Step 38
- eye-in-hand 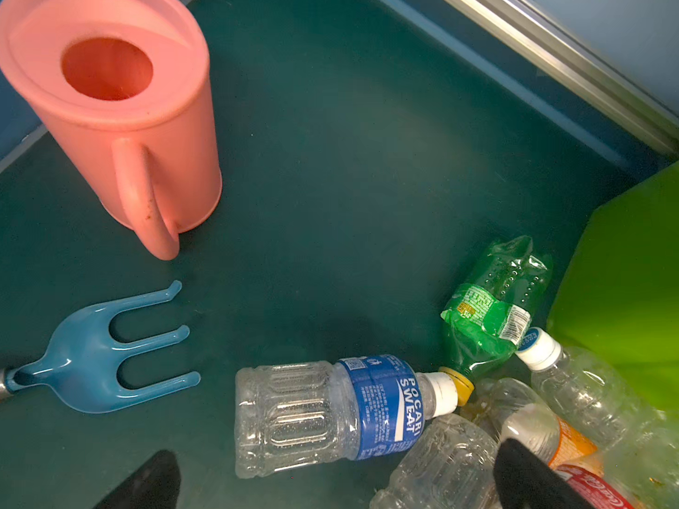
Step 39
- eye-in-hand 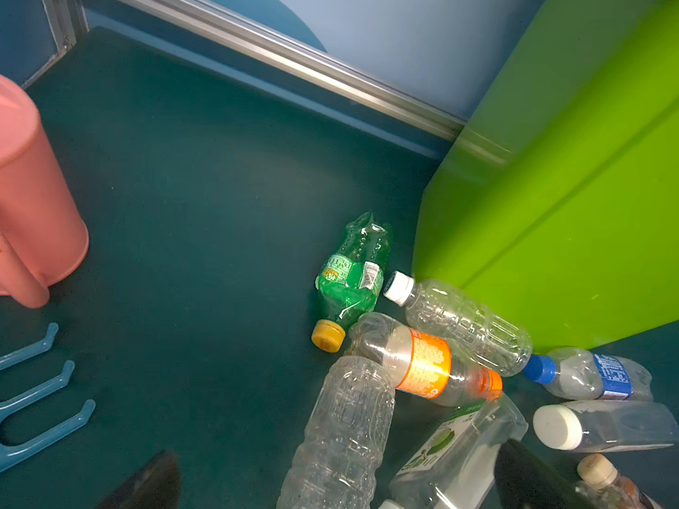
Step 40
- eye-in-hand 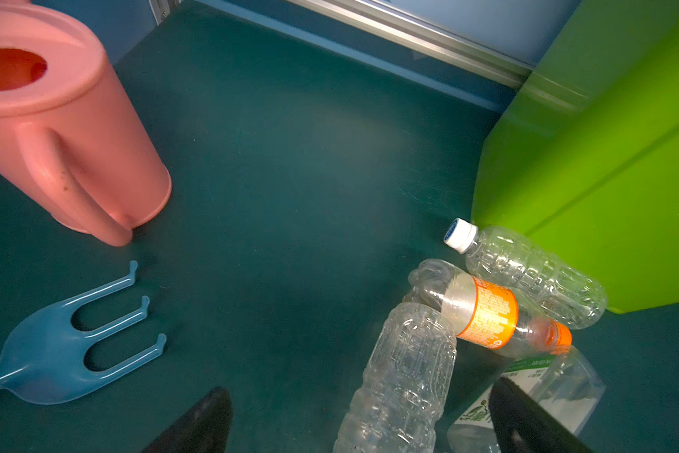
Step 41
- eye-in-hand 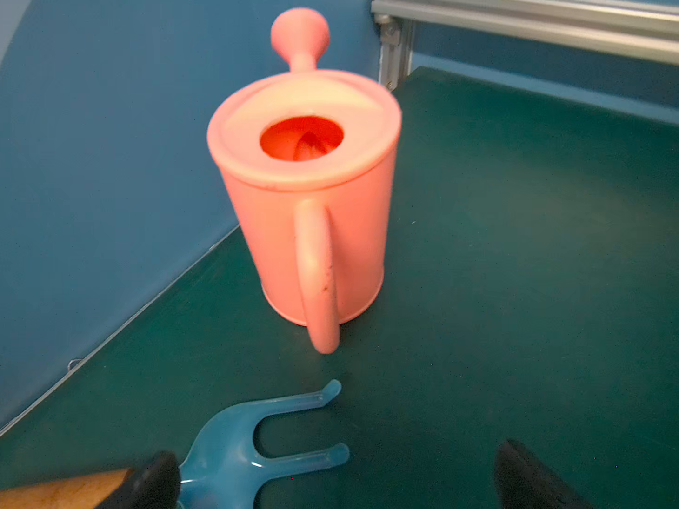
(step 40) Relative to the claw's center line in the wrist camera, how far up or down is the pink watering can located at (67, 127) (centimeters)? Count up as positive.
+8.0
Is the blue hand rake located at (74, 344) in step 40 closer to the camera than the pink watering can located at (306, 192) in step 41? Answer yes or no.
no
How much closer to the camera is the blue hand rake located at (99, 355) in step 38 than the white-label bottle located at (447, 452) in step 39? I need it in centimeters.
3.4
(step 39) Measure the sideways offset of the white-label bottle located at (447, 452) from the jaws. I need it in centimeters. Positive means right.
+9.5
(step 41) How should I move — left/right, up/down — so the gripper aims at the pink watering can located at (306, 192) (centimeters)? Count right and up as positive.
-0.9, +5.9
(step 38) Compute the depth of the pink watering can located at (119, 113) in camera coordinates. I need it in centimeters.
14.8
